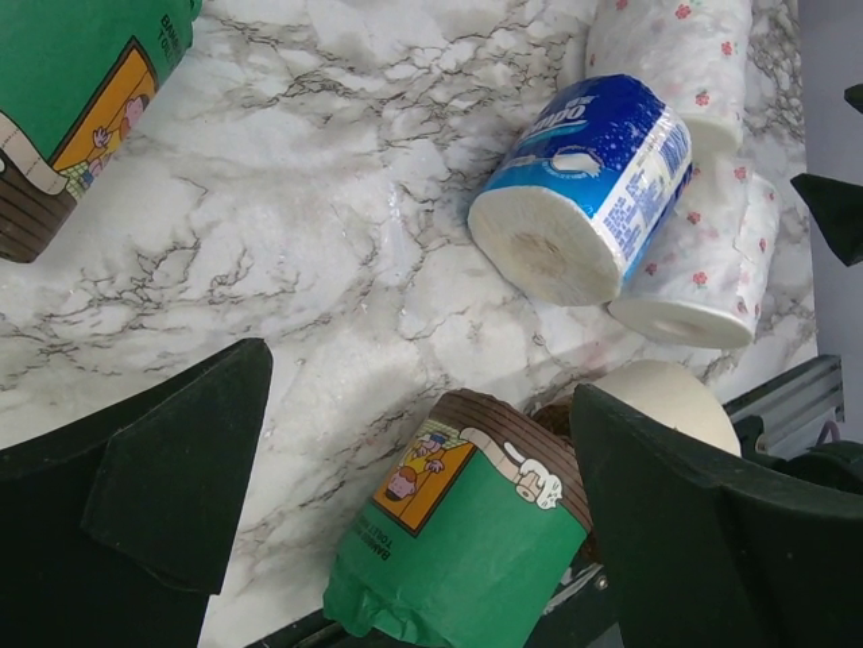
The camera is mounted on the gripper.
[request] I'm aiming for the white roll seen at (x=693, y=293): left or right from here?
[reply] right
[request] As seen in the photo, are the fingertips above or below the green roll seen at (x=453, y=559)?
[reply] above
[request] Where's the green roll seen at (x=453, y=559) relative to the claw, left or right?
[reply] right
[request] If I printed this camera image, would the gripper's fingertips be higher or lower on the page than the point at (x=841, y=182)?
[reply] lower
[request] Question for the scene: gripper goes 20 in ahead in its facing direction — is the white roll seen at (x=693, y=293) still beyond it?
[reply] no
